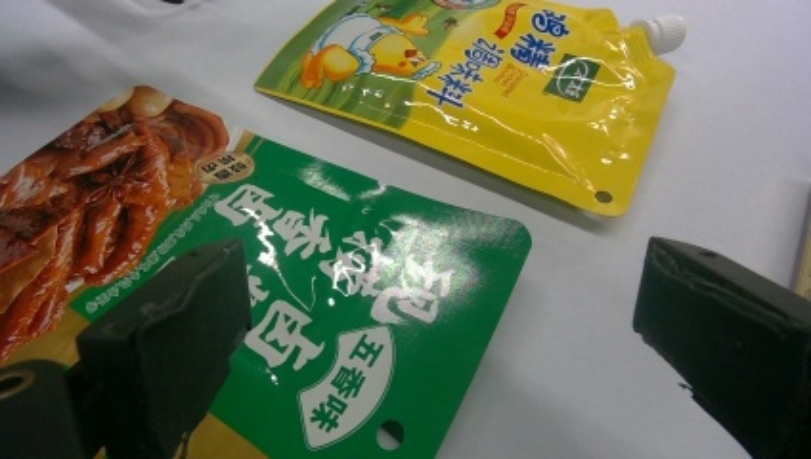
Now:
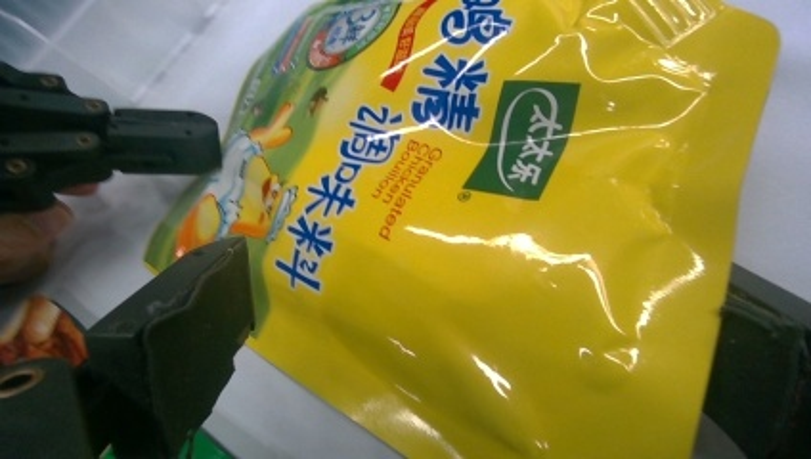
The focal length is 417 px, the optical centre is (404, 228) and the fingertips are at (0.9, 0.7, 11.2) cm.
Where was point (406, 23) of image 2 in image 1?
[509, 7]
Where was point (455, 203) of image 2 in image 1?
[540, 94]
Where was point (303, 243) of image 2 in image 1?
[450, 85]
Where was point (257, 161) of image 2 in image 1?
[397, 37]
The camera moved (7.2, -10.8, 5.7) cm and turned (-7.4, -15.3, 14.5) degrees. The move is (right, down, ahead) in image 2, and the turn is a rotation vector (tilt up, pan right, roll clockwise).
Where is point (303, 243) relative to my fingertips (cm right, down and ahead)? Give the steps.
Match in image 1: (450, 85)
Lens distortion: small
Corrected for the turn = (450, 85) rotated by (7.4, 15.3, -14.5) degrees = (524, -12)
Parallax in y = -12 − 243 = -255 px
Pixels from centre = -12 − 228 = -240 px
Depth = (focal length × move down − pixels from centre × move ahead) / parallax = (417 × (-10.8) − (-240) × 5.7) / (-255) = (-4503.6 − (-1368)) / (-255) = -3135.6 / (-255) = 12.3 cm
Right of the camera = (x − centre x) × depth / focal length = (303 − 404) × 12.3 / 417 = -3.0 cm
Down from the camera = (y − centre y) × depth / focal length = (243 − 228) × 12.3 / 417 = 0.4 cm
From the fingertips = (right, down, depth) − fingertips = (-3.0, 0.4, 12.3) − (0.9, 0.7, 11.2) = (-3.9, -0.3, 1.1) cm
Between the fingers? maybe
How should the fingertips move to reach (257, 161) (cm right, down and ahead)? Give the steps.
Match in image 1: (397, 37)
Lens distortion: small
Corrected for the turn = (397, 37) rotated by (7.4, 15.3, -14.5) degrees = (453, -42)
Parallax in y = -42 − 161 = -203 px
Pixels from centre = -42 − 228 = -270 px
Depth = (focal length × move down − pixels from centre × move ahead) / parallax = (417 × (-10.8) − (-270) × 5.7) / (-203) = (-4503.6 − (-1539)) / (-203) = -2964.6 / (-203) = 14.6 cm
Right of the camera = (x − centre x) × depth / focal length = (257 − 404) × 14.6 / 417 = -5.1 cm
Down from the camera = (y − centre y) × depth / focal length = (161 − 228) × 14.6 / 417 = -2.3 cm
From the fingertips = (right, down, depth) − fingertips = (-5.1, -2.3, 14.6) − (0.9, 0.7, 11.2) = (-6.0, -3.0, 3.4) cm
Between the fingers? no
